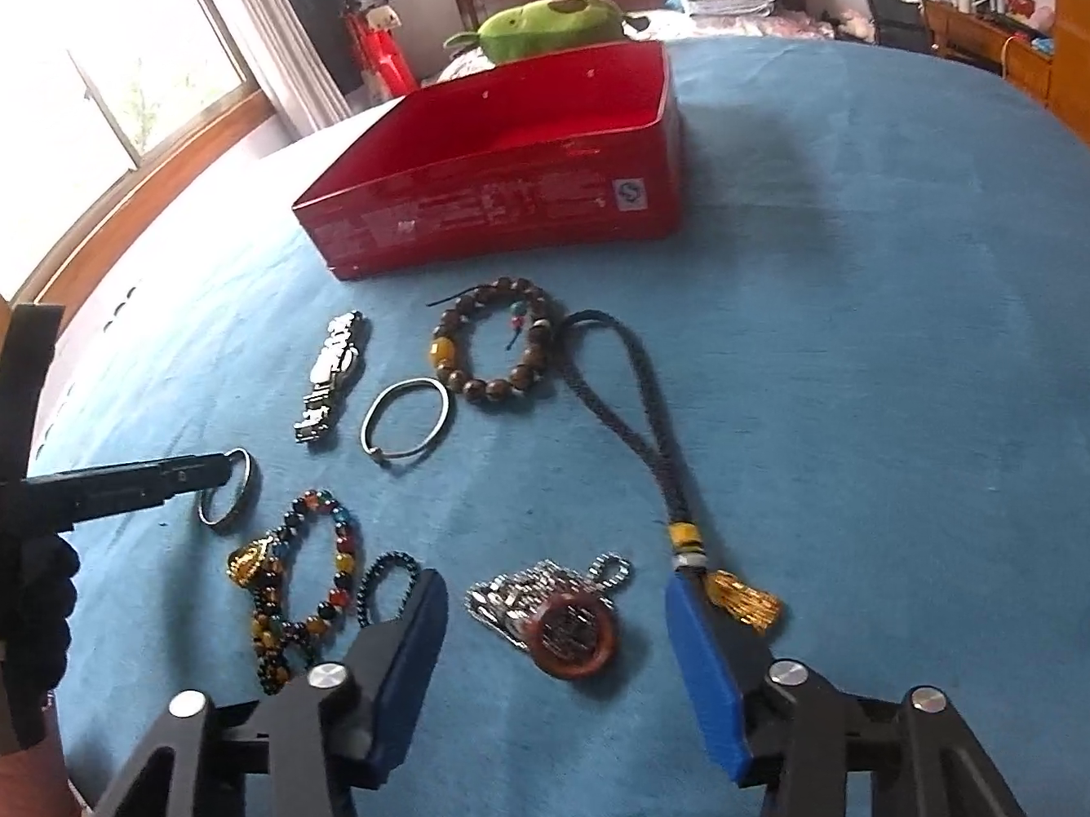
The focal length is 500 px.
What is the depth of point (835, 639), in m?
0.136
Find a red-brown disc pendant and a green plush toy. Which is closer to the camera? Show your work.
Red-brown disc pendant: at (573, 628), depth ≈ 15.5 cm
Green plush toy: at (549, 24), depth ≈ 43.9 cm
Depths: 15.5 < 43.9
Answer: red-brown disc pendant
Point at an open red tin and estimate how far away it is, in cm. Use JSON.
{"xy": [492, 212], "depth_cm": 26.2}
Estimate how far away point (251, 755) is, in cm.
6.0
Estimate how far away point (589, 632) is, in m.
0.154
